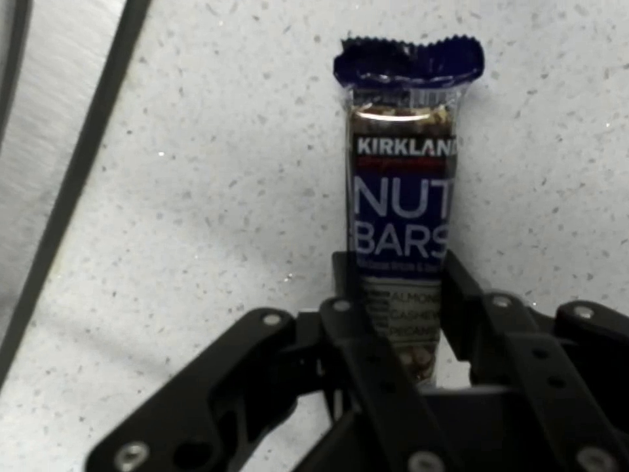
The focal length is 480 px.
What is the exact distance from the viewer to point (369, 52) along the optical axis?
136mm

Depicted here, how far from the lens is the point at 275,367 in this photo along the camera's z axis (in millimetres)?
117

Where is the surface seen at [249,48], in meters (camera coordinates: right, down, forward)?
(-0.021, -0.062, 0.158)

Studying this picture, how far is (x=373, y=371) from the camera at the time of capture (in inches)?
3.65

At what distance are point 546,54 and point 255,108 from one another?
0.10m

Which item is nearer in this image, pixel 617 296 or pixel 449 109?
pixel 449 109

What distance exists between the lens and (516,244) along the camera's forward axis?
0.18 meters

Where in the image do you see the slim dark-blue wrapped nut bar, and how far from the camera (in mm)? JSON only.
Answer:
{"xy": [401, 203], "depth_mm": 145}

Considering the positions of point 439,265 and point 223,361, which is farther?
point 439,265

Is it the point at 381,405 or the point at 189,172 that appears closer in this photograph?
the point at 381,405

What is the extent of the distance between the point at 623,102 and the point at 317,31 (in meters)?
0.10

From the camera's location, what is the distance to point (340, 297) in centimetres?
13.4

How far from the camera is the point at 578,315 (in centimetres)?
12.1

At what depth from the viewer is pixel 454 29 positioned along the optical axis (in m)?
0.15

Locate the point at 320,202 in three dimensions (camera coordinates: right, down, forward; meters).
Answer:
(0.002, -0.012, 0.176)

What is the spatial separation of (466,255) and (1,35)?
7.13 inches

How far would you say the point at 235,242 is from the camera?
0.601 feet

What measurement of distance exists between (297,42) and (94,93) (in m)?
0.07
